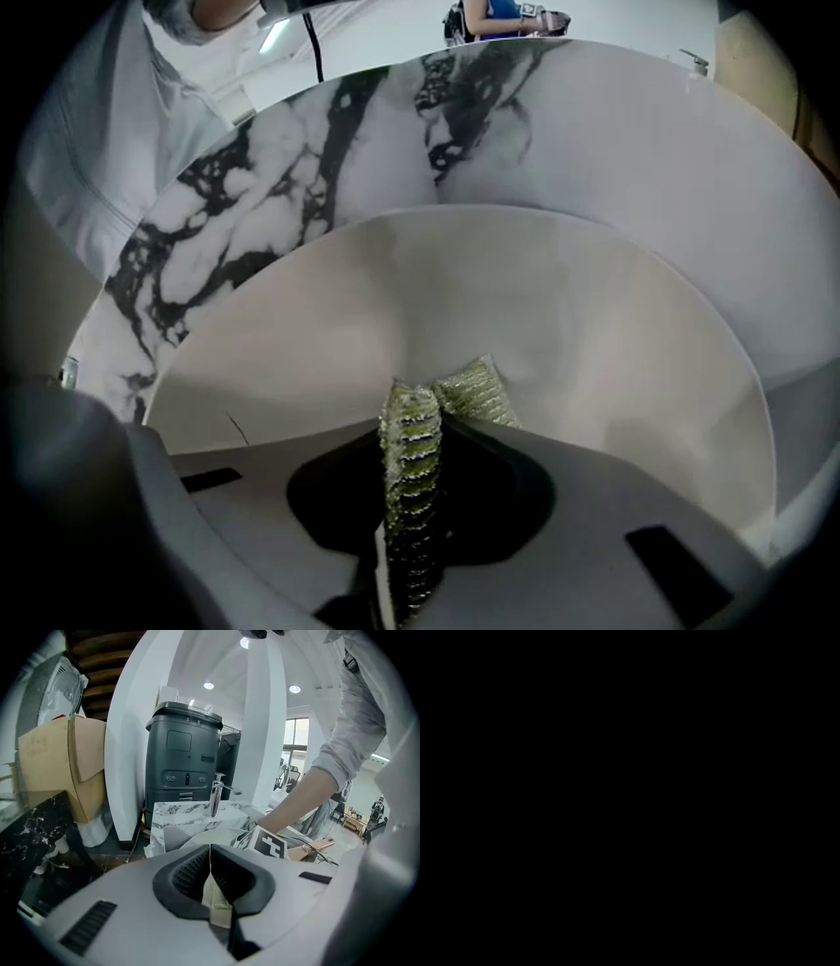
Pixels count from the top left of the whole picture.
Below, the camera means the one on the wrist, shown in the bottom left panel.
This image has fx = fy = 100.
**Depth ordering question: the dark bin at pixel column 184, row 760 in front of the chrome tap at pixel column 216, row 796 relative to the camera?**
No

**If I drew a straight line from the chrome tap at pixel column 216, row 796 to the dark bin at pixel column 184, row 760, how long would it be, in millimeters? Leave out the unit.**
418

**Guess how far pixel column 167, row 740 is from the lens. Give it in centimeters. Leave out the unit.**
57

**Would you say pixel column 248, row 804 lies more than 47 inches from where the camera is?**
No

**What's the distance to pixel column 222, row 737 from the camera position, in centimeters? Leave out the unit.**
106

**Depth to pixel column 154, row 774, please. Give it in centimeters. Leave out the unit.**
61

